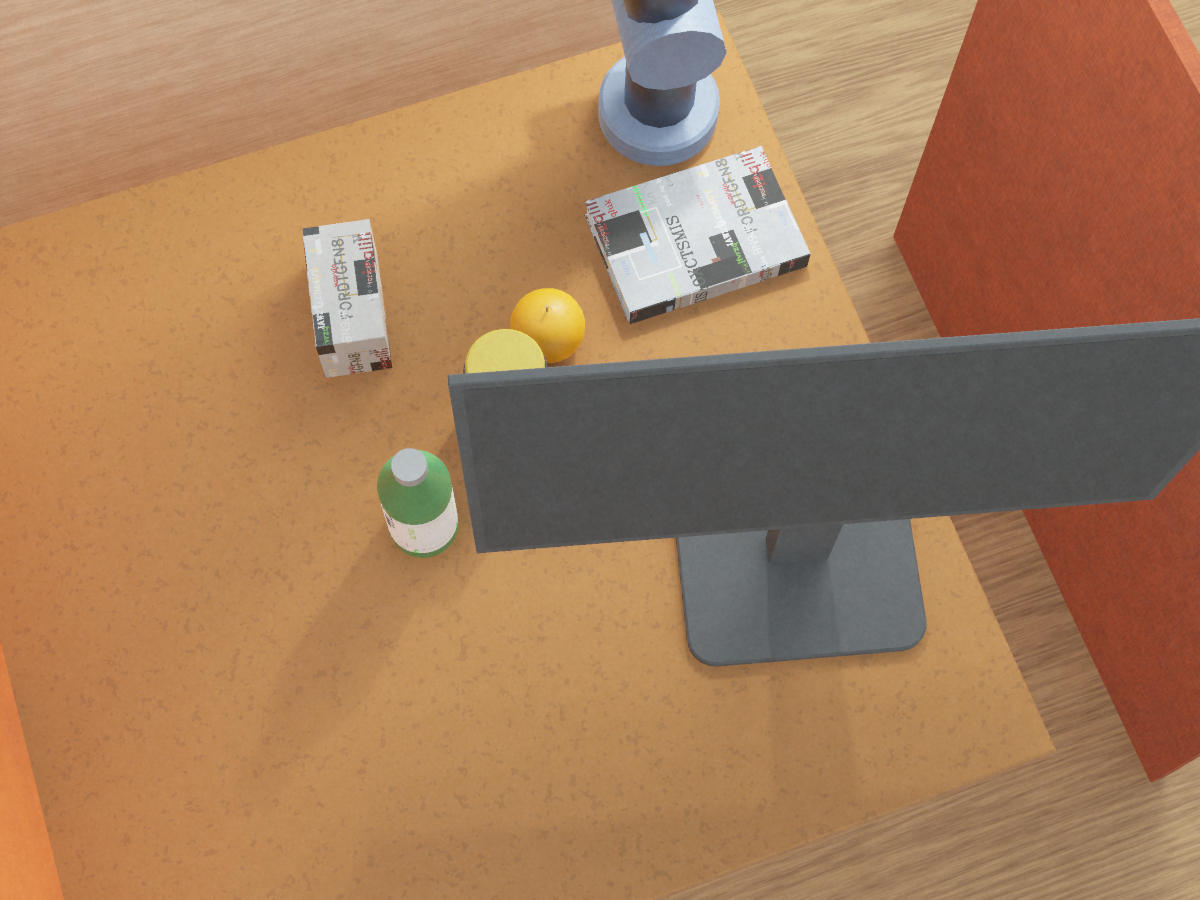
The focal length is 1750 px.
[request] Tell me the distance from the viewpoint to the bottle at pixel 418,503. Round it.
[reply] 5 ft
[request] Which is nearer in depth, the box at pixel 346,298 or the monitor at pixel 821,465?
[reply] the monitor
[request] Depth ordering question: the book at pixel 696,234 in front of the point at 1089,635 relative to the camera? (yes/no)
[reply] yes
